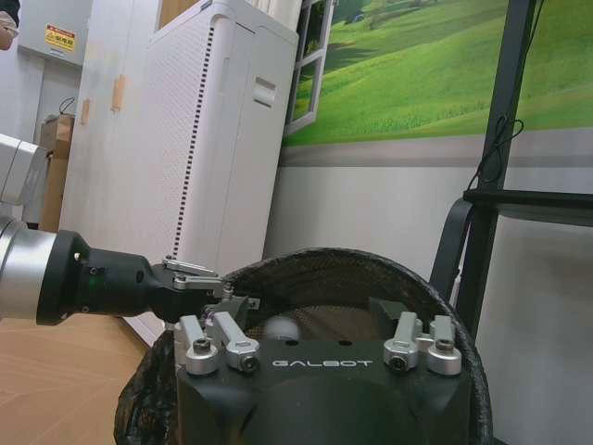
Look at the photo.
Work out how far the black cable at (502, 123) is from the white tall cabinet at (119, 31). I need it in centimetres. Roughly 187.5 cm
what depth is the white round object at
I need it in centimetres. Roughly 32.6 cm
